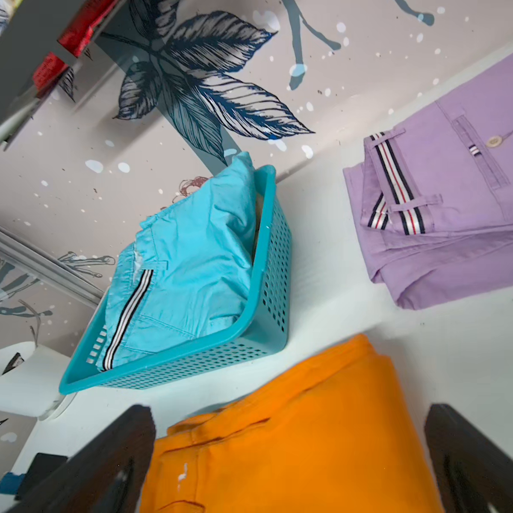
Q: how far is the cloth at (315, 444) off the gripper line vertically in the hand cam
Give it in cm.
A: down 14.3 centimetres
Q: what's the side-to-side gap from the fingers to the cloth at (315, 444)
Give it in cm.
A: right 2.3 centimetres
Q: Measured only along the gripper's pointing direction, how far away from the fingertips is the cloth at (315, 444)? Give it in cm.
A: about 8.1 centimetres
